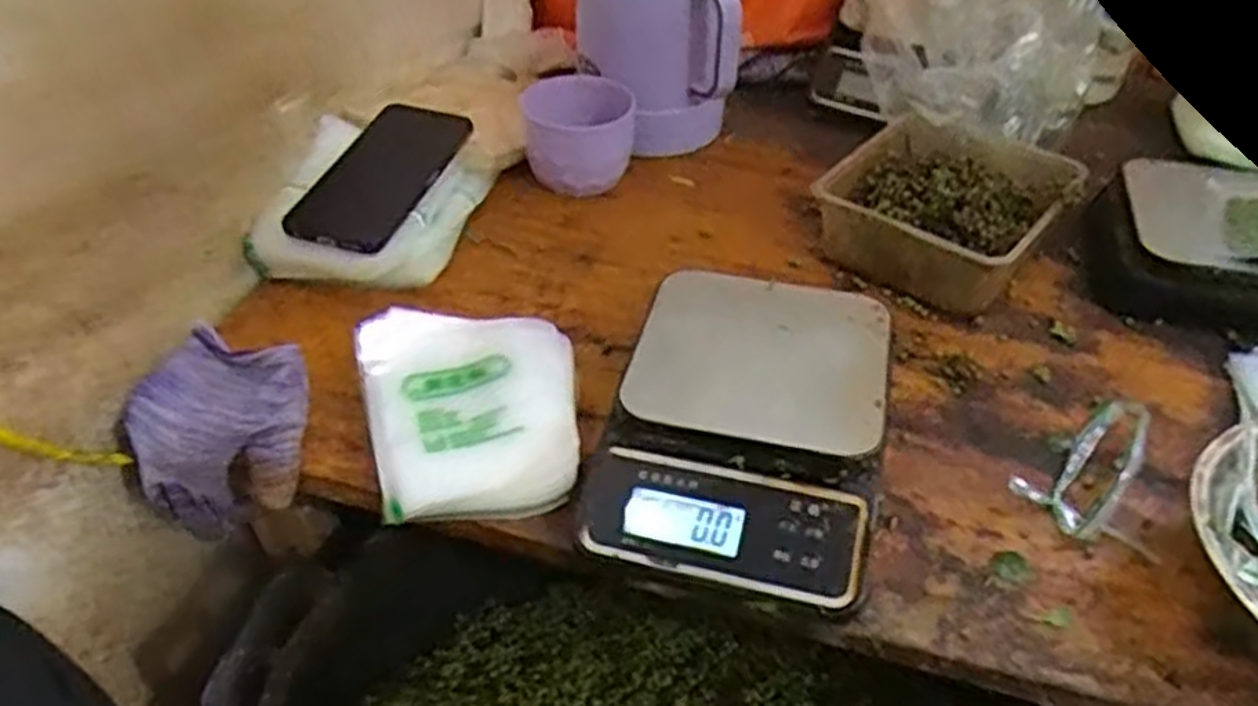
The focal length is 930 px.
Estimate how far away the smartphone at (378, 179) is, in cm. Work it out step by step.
Edges: (448, 113), (324, 245)
Actual size across the view ~ 13.6 cm
Size in pixels = sqrt((448 - 324)**2 + (245 - 113)**2) = 181 px
Depth = focal length * actual size / size in pixels = 930 * 13.6 / 181 = 69.9 cm
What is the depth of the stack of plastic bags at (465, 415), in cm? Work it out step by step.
Edges: (365, 415), (575, 415)
Actual size across the view ~ 12.7 cm
Size in pixels = 575 - 365 = 210 px
Depth = focal length * actual size / size in pixels = 930 * 12.7 / 210 = 56.2 cm
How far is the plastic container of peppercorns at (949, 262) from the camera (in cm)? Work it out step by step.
Edges: (823, 173), (1038, 245)
Actual size across the view ~ 17.3 cm
Size in pixels = sqrt((1038 - 823)**2 + (245 - 173)**2) = 227 px
Depth = focal length * actual size / size in pixels = 930 * 17.3 / 227 = 70.9 cm
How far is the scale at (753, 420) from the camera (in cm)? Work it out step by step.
Edges: (764, 281), (715, 585)
Actual size across the view ~ 17.8 cm
Size in pixels = sqrt((764 - 715)**2 + (585 - 281)**2) = 308 px
Depth = focal length * actual size / size in pixels = 930 * 17.8 / 308 = 53.7 cm
